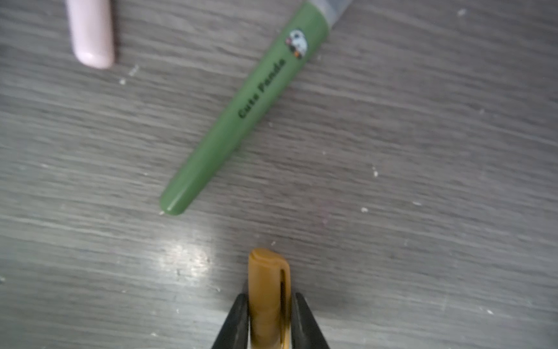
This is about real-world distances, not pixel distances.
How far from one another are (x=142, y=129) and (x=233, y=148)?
0.035 meters

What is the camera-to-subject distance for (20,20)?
0.229 ft

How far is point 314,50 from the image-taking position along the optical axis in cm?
7.3

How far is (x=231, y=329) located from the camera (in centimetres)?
7.2

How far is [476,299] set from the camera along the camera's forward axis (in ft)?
0.321

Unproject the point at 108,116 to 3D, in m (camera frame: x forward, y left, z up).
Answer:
(0.077, 0.062, 0.019)

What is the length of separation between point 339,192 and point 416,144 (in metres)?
0.033

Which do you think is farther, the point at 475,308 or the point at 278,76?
the point at 475,308

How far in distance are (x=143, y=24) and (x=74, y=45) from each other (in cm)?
2.1

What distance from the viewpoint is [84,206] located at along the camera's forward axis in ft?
0.273

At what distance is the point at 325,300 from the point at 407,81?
89 millimetres

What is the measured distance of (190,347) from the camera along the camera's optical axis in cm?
9.9

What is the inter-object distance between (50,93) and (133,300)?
0.082 metres

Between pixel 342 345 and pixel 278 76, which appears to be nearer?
pixel 278 76

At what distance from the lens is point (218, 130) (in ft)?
0.238

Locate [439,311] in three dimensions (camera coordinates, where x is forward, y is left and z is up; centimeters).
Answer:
(9.8, -7.2, -5.8)

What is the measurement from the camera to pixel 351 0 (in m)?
0.072

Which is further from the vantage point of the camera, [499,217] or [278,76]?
[499,217]

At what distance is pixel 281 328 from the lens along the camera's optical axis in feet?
0.290

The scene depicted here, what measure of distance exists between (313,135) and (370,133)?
0.021 metres

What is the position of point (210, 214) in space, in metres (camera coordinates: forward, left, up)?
(0.086, 0.028, -0.015)
